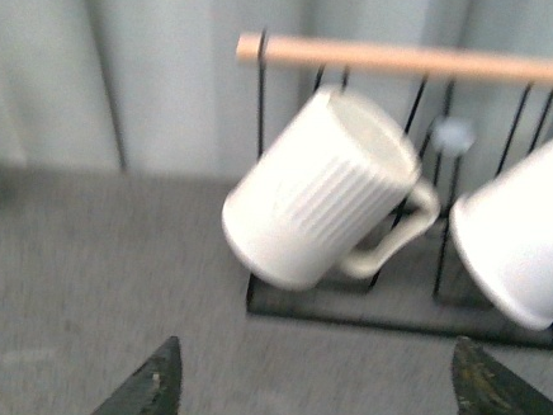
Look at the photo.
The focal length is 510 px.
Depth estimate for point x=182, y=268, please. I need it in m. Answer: Approximately 0.40 meters.
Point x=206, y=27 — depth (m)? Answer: It's roughly 0.39 meters from the lens.
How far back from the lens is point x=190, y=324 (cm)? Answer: It's 36 centimeters away.
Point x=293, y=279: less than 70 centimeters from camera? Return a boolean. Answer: True
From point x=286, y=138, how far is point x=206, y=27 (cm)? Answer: The distance is about 16 centimeters.
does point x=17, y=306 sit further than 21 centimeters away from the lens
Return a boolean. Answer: True
